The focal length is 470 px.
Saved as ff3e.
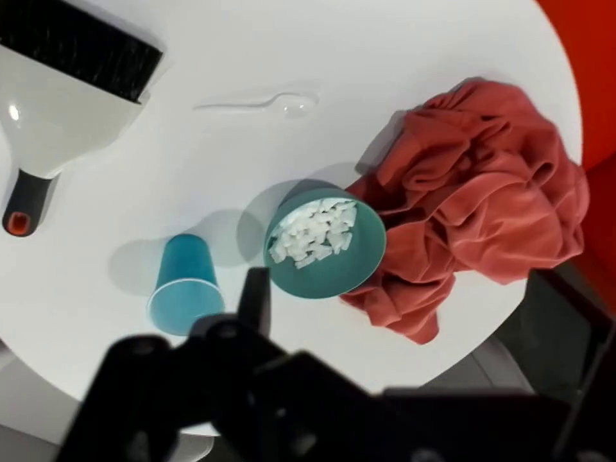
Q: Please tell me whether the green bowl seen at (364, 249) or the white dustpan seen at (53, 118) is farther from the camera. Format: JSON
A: {"answer": "green bowl"}
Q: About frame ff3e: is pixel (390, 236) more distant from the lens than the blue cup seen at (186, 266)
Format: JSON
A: {"answer": true}
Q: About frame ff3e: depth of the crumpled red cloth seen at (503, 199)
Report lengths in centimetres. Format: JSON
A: {"answer_cm": 64.3}
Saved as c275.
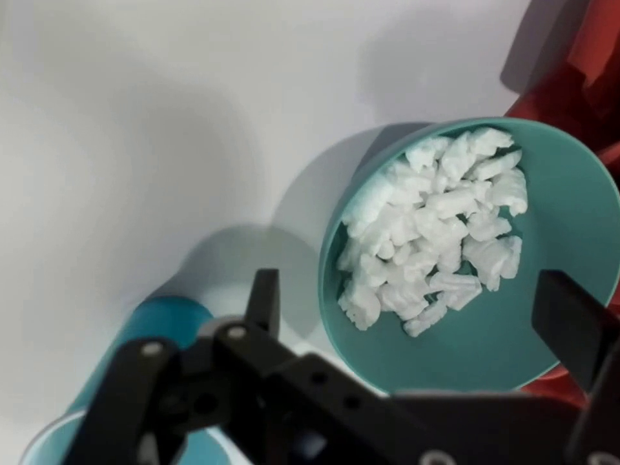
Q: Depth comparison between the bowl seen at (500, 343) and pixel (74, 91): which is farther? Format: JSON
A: {"answer": "bowl seen at (500, 343)"}
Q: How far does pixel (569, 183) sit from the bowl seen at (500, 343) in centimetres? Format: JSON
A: {"answer_cm": 11.0}
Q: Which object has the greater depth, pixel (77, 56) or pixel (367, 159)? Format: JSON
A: {"answer": "pixel (367, 159)"}
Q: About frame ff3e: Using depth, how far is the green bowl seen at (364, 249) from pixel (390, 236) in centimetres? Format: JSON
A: {"answer_cm": 4.6}
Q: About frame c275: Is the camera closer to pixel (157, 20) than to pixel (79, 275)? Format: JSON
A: {"answer": true}
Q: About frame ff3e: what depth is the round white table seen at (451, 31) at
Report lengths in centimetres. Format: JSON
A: {"answer_cm": 56.7}
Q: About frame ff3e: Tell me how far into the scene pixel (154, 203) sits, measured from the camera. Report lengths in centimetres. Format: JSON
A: {"answer_cm": 60.7}
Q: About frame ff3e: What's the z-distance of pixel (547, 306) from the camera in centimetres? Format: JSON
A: {"answer_cm": 14.4}
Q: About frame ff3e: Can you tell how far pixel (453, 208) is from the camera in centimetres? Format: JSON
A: {"answer_cm": 62.1}
